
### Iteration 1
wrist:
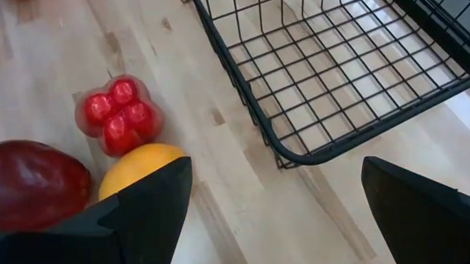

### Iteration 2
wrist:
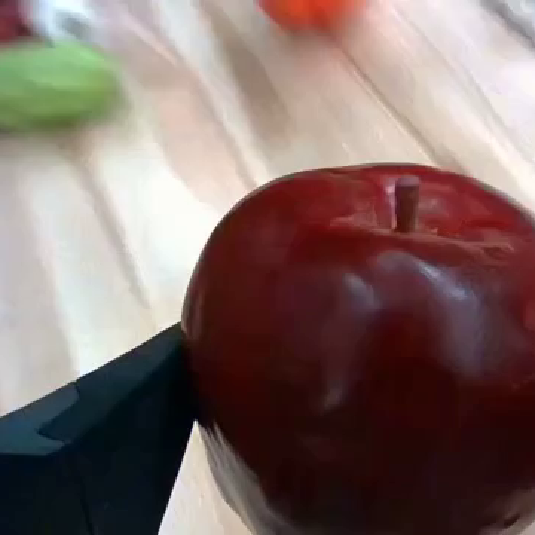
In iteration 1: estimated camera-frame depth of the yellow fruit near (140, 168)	0.221 m
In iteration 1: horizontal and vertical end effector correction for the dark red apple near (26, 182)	0.181 m left and 0.059 m down
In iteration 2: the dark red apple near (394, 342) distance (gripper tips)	0.044 m
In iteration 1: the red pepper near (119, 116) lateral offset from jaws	0.118 m left
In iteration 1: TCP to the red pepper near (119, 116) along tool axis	0.114 m
